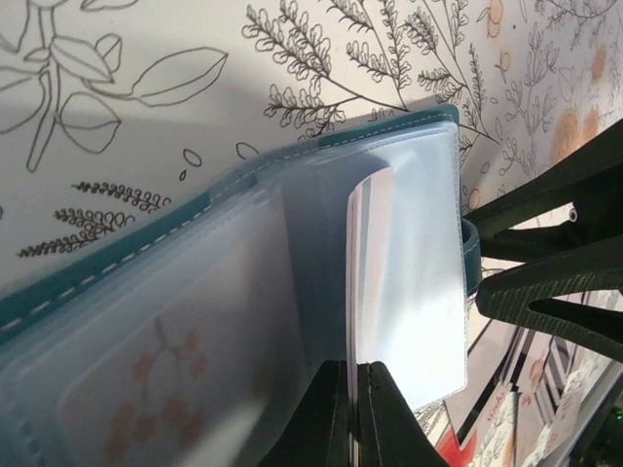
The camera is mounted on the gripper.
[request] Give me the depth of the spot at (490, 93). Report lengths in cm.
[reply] 16 cm or so.
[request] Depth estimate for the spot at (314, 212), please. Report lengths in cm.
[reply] I'd estimate 10 cm.
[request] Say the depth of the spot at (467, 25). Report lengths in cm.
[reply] Estimated at 14 cm.
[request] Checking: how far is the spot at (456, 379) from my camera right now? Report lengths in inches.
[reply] Looks like 6 in.
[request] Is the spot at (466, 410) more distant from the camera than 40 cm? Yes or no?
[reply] no
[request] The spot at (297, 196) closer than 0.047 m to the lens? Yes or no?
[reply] no
